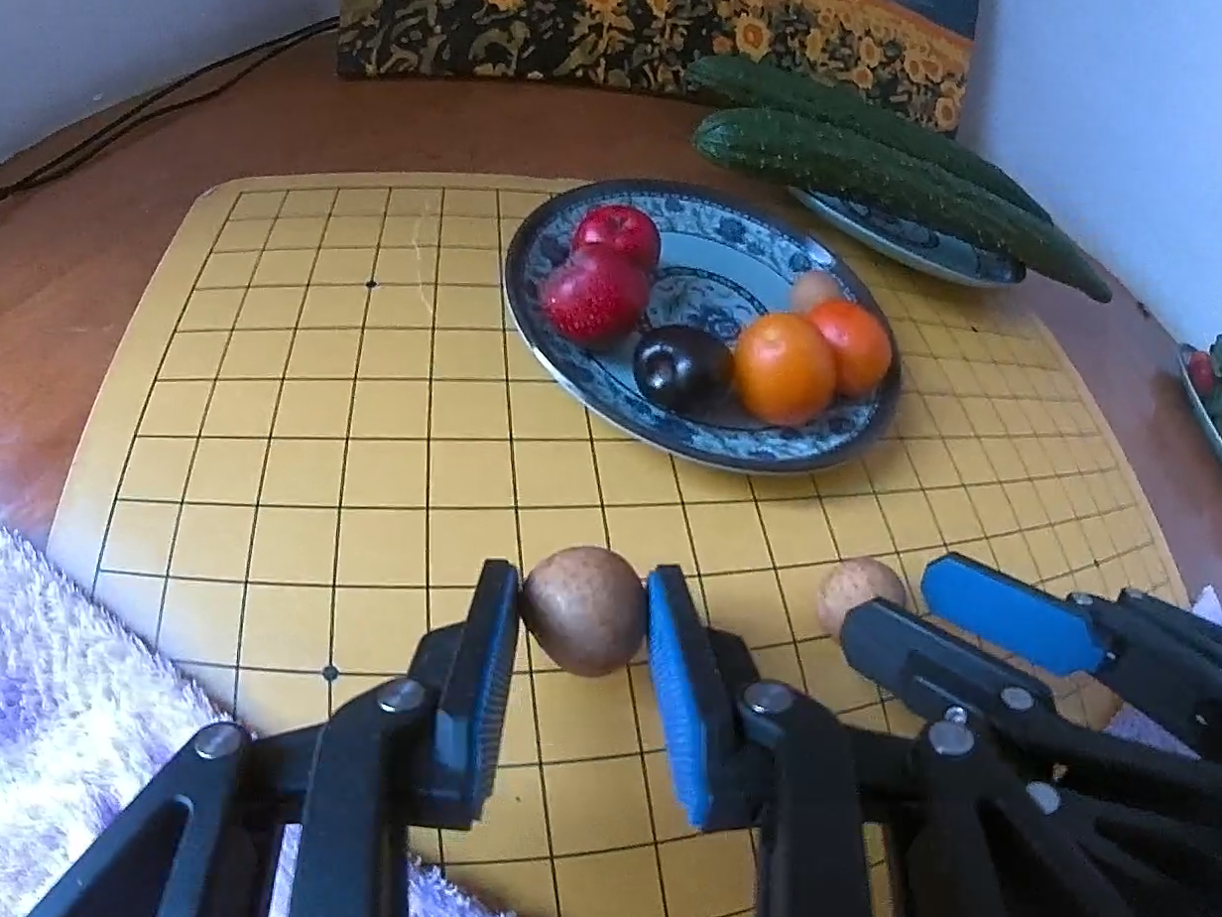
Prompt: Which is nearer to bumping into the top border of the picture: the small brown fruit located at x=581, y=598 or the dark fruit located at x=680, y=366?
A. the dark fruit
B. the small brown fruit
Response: A. the dark fruit

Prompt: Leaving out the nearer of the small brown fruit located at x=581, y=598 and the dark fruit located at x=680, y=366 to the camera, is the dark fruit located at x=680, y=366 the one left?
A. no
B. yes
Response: B. yes

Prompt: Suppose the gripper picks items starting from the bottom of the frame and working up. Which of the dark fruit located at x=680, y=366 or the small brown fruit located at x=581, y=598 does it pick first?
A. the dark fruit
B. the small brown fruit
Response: B. the small brown fruit

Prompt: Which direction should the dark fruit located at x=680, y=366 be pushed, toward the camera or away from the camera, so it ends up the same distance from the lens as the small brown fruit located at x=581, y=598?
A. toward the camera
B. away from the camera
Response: A. toward the camera

